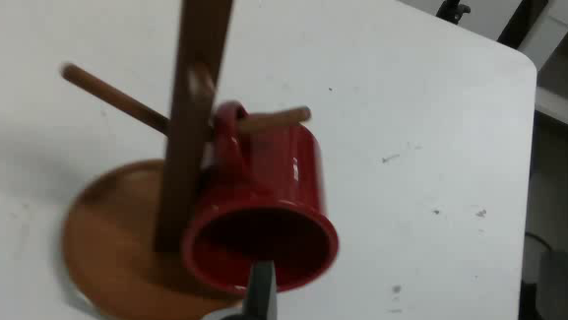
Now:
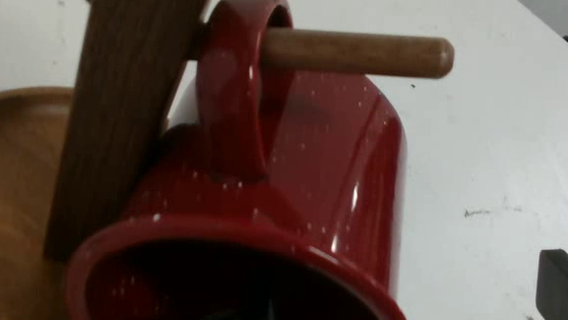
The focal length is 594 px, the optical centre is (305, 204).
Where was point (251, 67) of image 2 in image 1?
[233, 137]
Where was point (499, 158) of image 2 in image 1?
[398, 118]
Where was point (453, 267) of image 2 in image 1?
[381, 196]
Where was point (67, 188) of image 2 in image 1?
[162, 210]
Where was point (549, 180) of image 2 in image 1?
[435, 122]
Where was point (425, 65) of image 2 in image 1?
[296, 118]
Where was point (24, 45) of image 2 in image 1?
[94, 145]
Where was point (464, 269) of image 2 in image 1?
[388, 195]
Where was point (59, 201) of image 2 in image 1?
[159, 218]
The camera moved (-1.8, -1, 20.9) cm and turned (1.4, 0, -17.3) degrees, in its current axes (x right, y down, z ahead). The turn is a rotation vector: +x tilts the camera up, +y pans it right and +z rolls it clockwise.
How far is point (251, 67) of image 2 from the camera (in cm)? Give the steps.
Match in image 1: (233, 137)
Lens distortion: small
Corrected for the turn = (233, 137) rotated by (-1.4, 0, 17.3) degrees = (254, 133)
Shift in y = 133 - 67 = 66 px
Pixels from centre = 133 - 204 = -71 px
Depth = (focal length * move down - pixels from centre * move ahead) / shift = (594 * (-1) - (-71) * 20.9) / 66 = (-594 - (-1483.9)) / 66 = 889.9 / 66 = 13.5 cm
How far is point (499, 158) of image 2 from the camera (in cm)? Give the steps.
Match in image 1: (398, 118)
Lens distortion: small
Corrected for the turn = (398, 118) rotated by (-1.4, 0, 17.3) degrees = (417, 164)
Shift in x = 417 - 499 = -82 px
Pixels from centre = 417 - 305 = 112 px
Depth = (focal length * move right - pixels from centre * move ahead) / shift = (594 * (-1.8) - 112 * 20.9) / (-82) = (-1069.2 - 2340.8) / (-82) = -3410 / (-82) = 41.6 cm
